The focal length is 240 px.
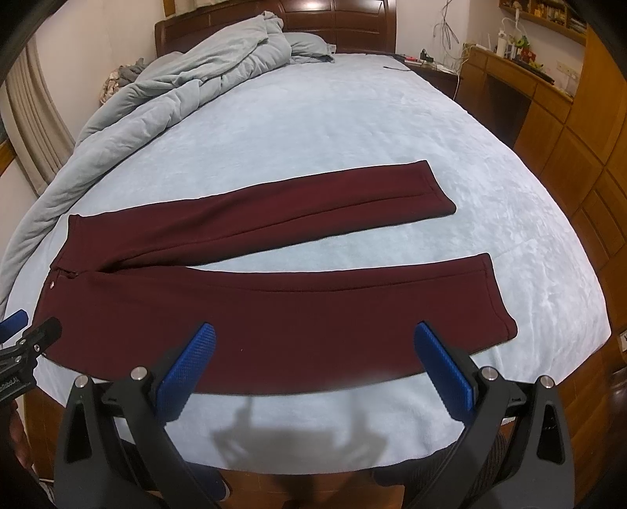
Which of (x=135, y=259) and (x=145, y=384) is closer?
(x=145, y=384)

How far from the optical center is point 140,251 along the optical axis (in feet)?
1.132

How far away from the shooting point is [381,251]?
32.8 centimetres

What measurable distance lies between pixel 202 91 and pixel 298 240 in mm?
873

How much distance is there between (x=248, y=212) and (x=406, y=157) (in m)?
0.344

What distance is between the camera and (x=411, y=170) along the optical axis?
42.3 cm

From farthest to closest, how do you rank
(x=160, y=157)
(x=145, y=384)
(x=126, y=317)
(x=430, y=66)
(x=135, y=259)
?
1. (x=430, y=66)
2. (x=160, y=157)
3. (x=135, y=259)
4. (x=126, y=317)
5. (x=145, y=384)

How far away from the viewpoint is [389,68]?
99.8cm

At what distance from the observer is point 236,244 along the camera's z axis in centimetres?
35.5

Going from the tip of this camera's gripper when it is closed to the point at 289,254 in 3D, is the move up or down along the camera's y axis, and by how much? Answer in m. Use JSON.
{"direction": "up", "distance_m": 0.038}

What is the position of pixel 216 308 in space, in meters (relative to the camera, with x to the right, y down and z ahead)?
(-0.126, 0.068, 0.285)

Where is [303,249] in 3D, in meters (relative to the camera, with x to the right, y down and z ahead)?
(-0.017, -0.010, 0.344)

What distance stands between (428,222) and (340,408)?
29.7 centimetres

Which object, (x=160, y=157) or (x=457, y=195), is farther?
(x=160, y=157)

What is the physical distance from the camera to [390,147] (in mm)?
483

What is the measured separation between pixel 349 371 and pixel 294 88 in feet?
3.165

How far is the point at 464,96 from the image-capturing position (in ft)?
4.428

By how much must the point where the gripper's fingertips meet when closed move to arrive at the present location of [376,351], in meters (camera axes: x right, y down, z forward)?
(0.069, 0.071, 0.121)

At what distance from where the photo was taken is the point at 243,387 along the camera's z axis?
9.15 inches

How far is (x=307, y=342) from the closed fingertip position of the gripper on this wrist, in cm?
14.5

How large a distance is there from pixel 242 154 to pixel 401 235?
1.330ft

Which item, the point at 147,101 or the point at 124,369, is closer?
the point at 124,369

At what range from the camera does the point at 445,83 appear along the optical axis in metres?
1.296

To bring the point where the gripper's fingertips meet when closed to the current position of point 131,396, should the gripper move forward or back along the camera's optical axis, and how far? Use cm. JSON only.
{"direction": "back", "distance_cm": 7.8}

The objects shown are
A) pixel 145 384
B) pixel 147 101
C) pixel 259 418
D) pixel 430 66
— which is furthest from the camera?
pixel 430 66

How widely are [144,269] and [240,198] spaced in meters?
0.215

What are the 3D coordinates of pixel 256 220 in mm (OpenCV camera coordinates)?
(-95, -58, 380)
